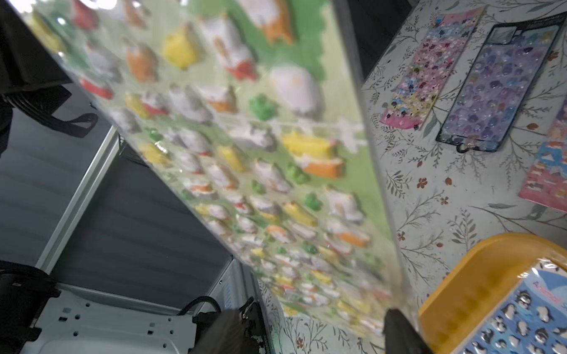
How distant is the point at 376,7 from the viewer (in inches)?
24.74

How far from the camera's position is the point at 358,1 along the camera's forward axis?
616 millimetres

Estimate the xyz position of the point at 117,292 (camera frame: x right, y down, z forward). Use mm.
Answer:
(-410, 269, 768)

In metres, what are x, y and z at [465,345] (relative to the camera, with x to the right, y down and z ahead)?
(0.177, 0.152, 0.260)

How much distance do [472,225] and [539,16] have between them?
0.29 metres

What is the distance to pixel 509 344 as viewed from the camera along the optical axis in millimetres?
233

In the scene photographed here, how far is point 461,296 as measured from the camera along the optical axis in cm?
26.0

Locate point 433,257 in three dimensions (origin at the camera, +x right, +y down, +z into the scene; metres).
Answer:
(0.191, 0.094, 0.340)

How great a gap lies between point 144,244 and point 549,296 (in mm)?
755

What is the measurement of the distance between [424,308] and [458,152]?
208mm

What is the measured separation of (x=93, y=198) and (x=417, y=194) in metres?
0.65

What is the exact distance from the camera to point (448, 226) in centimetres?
33.9

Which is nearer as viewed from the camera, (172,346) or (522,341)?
(522,341)

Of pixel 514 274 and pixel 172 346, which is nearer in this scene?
pixel 514 274

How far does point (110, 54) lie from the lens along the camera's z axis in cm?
7.2

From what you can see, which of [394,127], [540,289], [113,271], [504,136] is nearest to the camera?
[540,289]

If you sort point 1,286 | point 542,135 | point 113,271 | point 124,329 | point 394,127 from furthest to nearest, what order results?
point 113,271 > point 394,127 > point 124,329 > point 1,286 > point 542,135

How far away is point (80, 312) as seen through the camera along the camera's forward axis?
15.87 inches

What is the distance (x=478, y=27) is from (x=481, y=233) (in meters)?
0.32

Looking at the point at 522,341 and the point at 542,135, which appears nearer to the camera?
the point at 522,341

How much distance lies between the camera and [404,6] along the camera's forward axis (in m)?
0.64

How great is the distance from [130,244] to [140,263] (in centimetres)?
5.8

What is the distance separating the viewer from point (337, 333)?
0.42 metres
